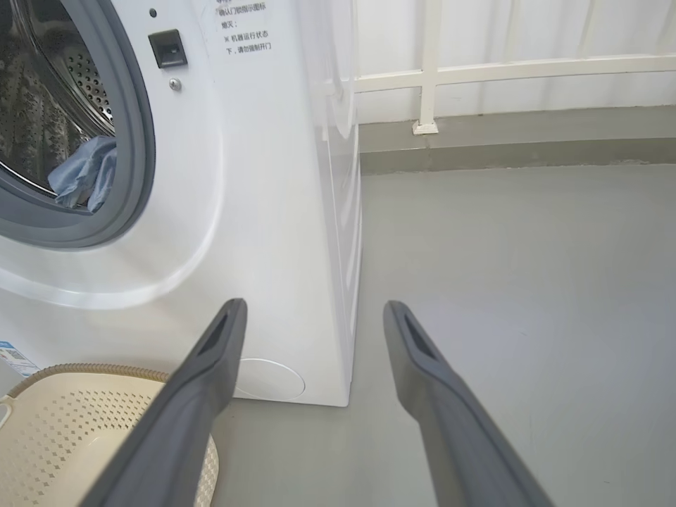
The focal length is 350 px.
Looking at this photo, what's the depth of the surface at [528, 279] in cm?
66.4cm.
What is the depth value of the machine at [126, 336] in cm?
41.0cm.
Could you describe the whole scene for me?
A white front-loading washing machine stands open on a smooth grey floor, with a blue cloth at the edge of its drum. A cream basket with holes sits at the lower left, and a white railing runs along a low ledge at the back. Two grey gripper fingers reach in from the bottom of the view.
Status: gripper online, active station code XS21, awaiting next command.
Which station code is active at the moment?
The active station code is XS21.
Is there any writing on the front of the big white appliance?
Yes, there are a few lines of Chinese characters near the top of its front.
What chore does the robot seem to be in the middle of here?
Doing laundry
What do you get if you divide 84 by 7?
12
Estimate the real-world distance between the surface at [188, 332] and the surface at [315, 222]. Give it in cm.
22.6cm.
